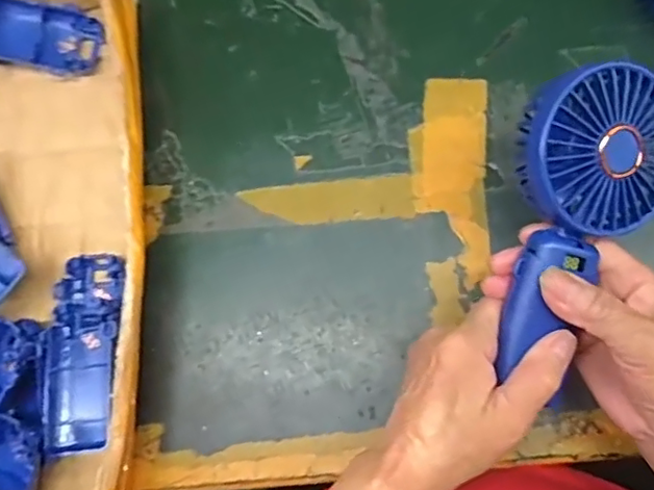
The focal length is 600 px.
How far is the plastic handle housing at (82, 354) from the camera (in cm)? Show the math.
Opposite edges: (89, 255), (68, 454)
Physical span ≈ 13.1 cm
Apparent span = √((89 − 68)² + (454 − 255)²) = 200 px
Distance = focal length × physical span / apparent span = 600 × 13.1 / 200 = 39.3 cm
